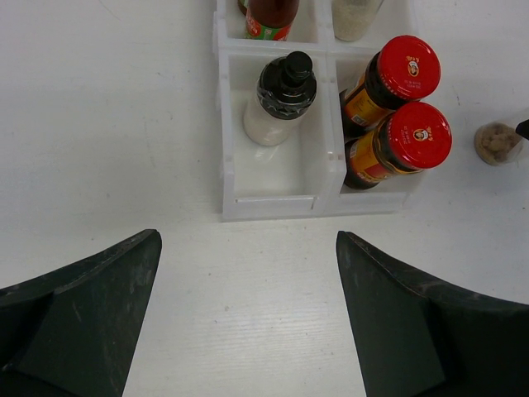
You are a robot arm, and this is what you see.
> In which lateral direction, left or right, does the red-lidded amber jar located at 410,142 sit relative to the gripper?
right
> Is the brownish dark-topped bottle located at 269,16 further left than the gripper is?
no
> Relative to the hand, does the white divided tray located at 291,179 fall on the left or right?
right
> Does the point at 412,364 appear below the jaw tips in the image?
yes
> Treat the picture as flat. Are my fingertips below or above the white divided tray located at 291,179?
below
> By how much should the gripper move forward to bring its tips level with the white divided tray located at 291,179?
around 20.4 centimetres
